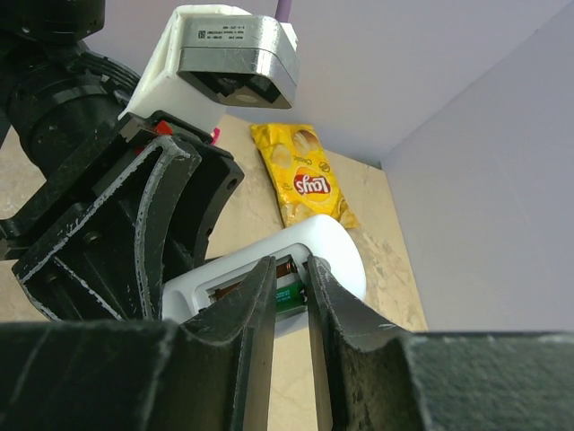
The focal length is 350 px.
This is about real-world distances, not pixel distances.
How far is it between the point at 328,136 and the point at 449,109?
0.854 ft

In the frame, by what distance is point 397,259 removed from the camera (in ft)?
2.38

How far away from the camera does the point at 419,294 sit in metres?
0.71

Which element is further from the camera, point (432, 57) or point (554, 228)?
point (432, 57)

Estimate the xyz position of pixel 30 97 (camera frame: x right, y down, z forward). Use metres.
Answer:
(-0.126, -0.059, 0.167)

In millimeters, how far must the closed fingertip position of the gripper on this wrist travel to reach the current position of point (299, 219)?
446

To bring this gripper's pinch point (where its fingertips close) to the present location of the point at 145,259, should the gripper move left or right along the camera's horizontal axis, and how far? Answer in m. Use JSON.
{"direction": "left", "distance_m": 0.062}

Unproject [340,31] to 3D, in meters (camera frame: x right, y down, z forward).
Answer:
(0.077, -0.316, 0.585)

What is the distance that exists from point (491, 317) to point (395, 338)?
65.5cm

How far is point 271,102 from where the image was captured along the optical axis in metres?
0.16

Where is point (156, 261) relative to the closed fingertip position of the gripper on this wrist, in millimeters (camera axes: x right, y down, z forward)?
(-60, 0, 8)

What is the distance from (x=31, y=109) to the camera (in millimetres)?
166

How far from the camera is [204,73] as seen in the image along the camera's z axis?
0.14 meters

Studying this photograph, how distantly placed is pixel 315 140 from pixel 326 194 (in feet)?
0.44

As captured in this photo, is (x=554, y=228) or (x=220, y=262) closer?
(x=220, y=262)

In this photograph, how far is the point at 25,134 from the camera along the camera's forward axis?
0.17 m

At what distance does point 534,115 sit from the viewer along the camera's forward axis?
591 mm

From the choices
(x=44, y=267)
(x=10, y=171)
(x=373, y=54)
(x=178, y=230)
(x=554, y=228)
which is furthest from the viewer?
(x=373, y=54)

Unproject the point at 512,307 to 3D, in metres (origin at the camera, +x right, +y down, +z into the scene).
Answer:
(0.351, 0.139, 0.560)

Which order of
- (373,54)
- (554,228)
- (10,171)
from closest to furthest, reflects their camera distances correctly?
(10,171) → (554,228) → (373,54)

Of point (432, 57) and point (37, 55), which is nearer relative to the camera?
point (37, 55)

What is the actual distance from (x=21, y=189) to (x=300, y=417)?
17.56 inches

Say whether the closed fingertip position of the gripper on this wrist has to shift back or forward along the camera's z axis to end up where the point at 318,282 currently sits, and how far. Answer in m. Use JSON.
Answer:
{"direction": "back", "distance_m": 0.040}

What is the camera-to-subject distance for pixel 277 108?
167 mm

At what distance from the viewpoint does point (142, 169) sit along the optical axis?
14.4 cm

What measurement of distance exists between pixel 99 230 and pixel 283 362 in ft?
1.26

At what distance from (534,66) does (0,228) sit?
29.97 inches
